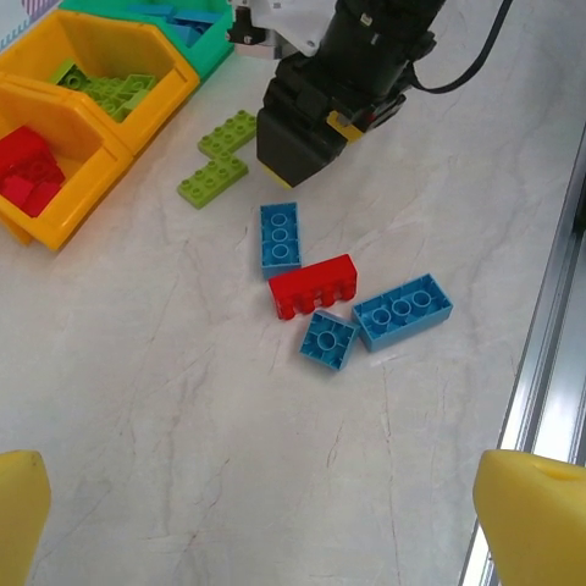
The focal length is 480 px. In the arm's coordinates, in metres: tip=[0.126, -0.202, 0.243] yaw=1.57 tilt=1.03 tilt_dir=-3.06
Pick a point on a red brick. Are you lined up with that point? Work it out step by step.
Red brick: pixel (314, 287)
Spot straight below the gripper: (312, 559)
Error right in the image ≈ 0.014 m
Error up in the image ≈ 0.171 m
Image right, in the arm's axes = (cos(yaw), sin(yaw)) = (cos(1.57), sin(1.57)) = (0.001, 1.000)
Image up, in the arm's axes = (-sin(yaw), cos(yaw)) = (-1.000, 0.001)
Move = error right * image right + error up * image up = 0.014 * (0.001, 1.000) + 0.171 * (-1.000, 0.001) = (-0.171, 0.014) m
Target = tip + move = (0.126, -0.202) + (-0.171, 0.014) = (-0.045, -0.188) m
Length of the move = sqrt((-0.171)^2 + 0.014^2) = 0.172 m
Lined up (within 0.02 m)? 0.172 >= 0.02, so no
